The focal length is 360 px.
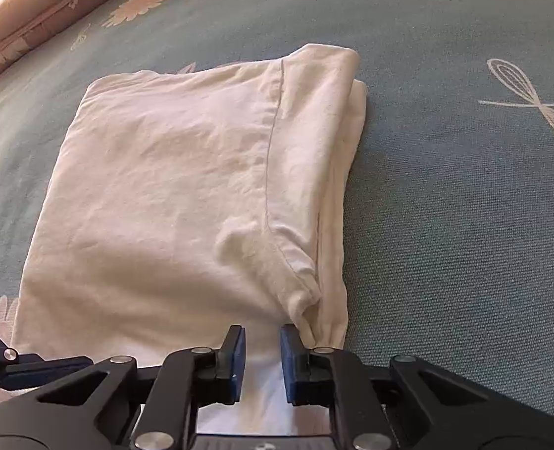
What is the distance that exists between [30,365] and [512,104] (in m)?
0.32

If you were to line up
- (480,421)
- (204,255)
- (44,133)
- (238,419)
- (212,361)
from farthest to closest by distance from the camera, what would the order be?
(44,133) → (204,255) → (238,419) → (212,361) → (480,421)

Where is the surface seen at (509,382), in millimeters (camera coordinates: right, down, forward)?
(101, 65, 125)

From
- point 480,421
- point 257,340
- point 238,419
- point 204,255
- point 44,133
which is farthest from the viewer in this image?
point 44,133

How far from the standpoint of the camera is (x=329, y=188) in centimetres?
18.0

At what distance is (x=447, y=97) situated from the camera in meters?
0.21

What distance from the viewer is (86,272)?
0.674 feet

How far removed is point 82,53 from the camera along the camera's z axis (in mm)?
500

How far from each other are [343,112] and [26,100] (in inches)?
22.60

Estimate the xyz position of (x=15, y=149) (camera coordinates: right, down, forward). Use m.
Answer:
(-0.355, -0.110, 0.404)

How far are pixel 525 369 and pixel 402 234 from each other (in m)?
0.09

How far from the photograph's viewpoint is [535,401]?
0.12 m

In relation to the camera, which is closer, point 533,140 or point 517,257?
point 517,257

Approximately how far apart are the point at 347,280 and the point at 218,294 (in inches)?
2.43

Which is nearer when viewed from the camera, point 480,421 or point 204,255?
point 480,421

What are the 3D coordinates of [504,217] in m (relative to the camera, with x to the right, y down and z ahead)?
(0.116, -0.006, 0.163)

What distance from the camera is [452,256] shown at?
0.532 feet

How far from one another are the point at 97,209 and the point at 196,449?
20.3cm

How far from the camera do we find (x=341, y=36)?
0.28m

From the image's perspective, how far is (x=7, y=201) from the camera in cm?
34.9

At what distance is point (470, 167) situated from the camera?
0.18 m

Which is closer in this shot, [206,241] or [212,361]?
[212,361]

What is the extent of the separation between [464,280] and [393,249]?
3.8cm
